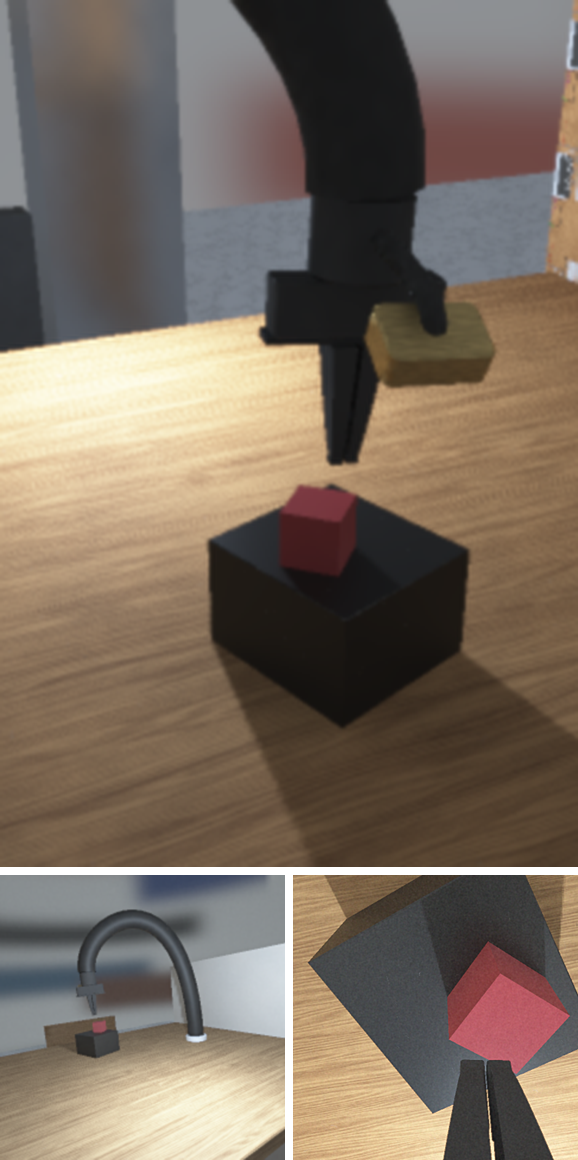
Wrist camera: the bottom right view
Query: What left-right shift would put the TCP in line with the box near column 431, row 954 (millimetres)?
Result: left 25mm
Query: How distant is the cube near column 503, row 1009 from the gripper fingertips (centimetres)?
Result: 3.2cm
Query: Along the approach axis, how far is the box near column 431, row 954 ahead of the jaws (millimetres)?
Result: 68mm
